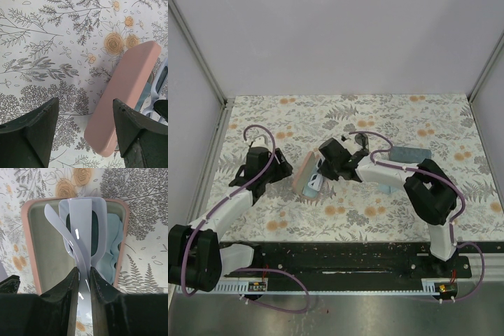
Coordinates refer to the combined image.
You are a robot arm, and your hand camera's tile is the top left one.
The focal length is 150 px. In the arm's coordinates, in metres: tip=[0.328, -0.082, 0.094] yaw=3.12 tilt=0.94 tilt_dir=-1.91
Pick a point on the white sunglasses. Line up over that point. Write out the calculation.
White sunglasses: at (162, 81)
Where the gripper would land: (64, 95)
Gap right in the picture ≈ 0.136 m
Gap up in the picture ≈ 0.023 m
Picture right, in the arm's axes = (cos(yaw), sin(yaw)) = (cos(3.12), sin(3.12)) = (-1.000, 0.022)
Picture up, in the arm's axes = (-sin(yaw), cos(yaw)) = (-0.022, -1.000)
Move = gap right * picture right + gap up * picture up = 0.136 * (-1.000, 0.022) + 0.023 * (-0.022, -1.000) = (-0.137, -0.020) m
Goal = tip + move = (0.328, -0.082) + (-0.137, -0.020) = (0.191, -0.102) m
Length of the move = sqrt((-0.137)^2 + (-0.020)^2) = 0.138 m
Lined up already (within 0.02 m)? 0.138 >= 0.02, so no
